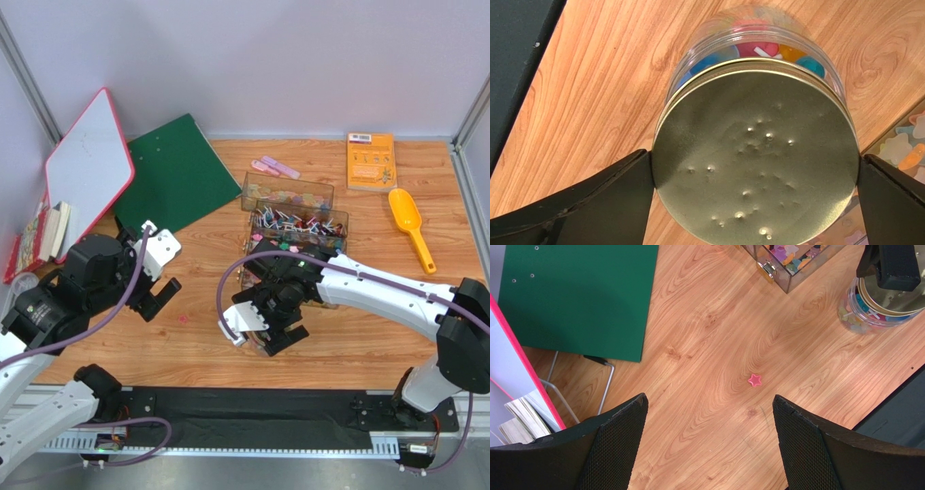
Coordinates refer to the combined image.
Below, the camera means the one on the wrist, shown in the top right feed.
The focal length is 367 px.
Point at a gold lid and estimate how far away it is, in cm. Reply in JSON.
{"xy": [758, 121], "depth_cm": 13.2}
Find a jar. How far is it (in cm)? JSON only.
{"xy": [727, 25], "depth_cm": 16.7}
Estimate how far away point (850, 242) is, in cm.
27.7
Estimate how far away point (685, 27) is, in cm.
20.2
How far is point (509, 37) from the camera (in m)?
0.195
